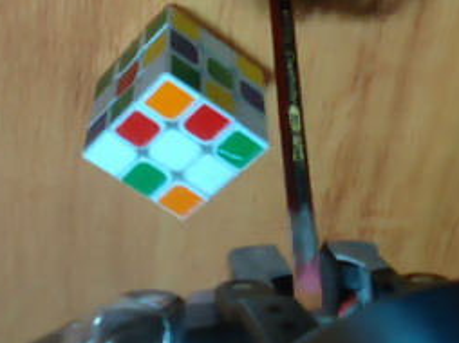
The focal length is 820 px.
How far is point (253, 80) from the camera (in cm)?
35.6
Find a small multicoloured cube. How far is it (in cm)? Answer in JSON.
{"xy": [174, 141], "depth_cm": 32.6}
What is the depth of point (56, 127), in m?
0.40
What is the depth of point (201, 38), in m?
0.35
